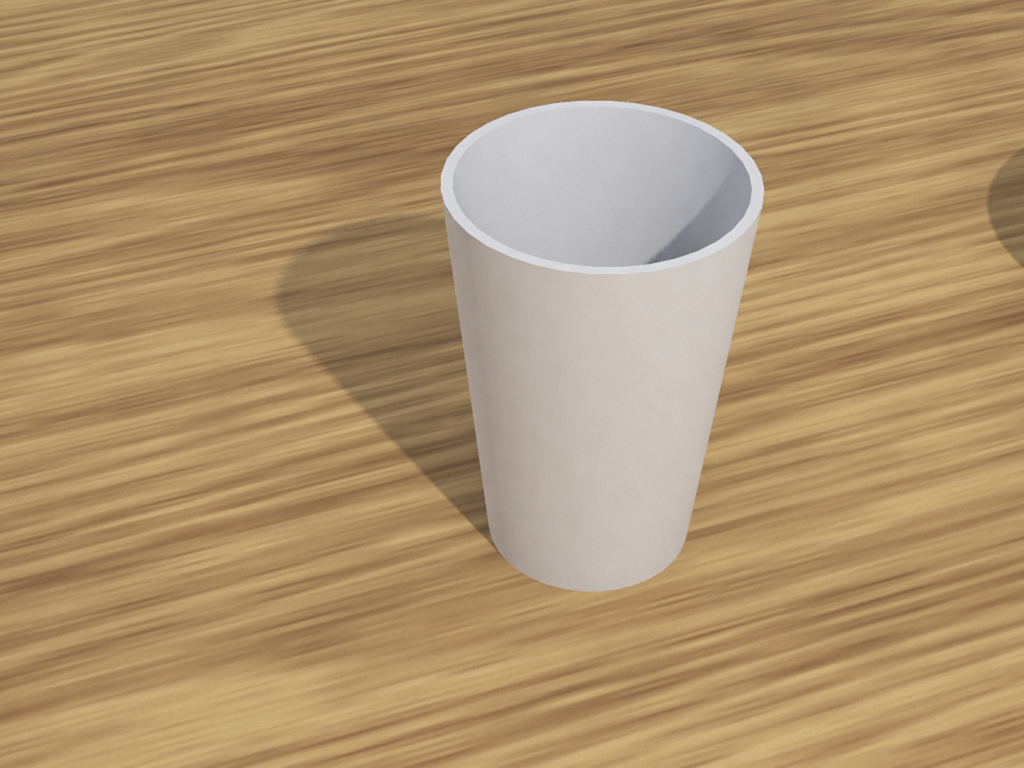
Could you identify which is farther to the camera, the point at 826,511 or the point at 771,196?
the point at 771,196

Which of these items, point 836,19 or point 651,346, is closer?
point 651,346

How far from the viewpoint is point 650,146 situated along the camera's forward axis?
0.534 m

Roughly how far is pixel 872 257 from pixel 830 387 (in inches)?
2.98

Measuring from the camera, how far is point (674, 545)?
554 millimetres

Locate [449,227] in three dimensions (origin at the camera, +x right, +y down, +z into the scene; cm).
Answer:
(-1.6, -3.9, 49.6)

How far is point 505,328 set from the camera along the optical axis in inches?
19.43

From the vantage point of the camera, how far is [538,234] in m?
0.547

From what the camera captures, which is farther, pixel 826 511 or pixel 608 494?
pixel 826 511

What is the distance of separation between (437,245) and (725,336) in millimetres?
195

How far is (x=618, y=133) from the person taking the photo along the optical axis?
1.754ft

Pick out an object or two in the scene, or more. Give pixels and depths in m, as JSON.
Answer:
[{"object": "cup", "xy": [596, 342], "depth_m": 0.485}]

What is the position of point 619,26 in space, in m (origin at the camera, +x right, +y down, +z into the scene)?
(0.044, -0.145, 0.809)

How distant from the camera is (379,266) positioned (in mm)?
673

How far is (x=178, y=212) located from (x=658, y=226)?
0.220m

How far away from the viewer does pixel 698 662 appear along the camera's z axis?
0.529 metres

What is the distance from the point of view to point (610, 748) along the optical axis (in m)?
0.505

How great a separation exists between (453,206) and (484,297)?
0.024 m
